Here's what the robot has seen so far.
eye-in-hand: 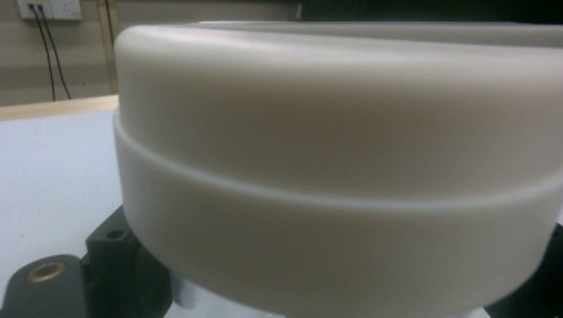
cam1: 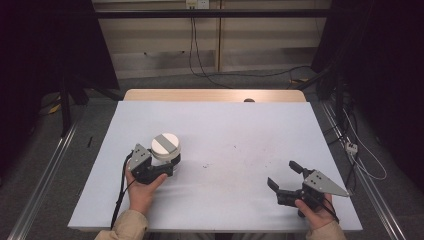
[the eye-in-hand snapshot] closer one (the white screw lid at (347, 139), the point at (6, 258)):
the white screw lid at (347, 139)
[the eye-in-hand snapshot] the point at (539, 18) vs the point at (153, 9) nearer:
the point at (539, 18)
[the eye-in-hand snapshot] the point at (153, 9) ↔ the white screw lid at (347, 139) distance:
151 cm
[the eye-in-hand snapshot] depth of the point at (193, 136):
5 cm
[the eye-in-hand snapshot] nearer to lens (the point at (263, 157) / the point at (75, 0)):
the point at (263, 157)
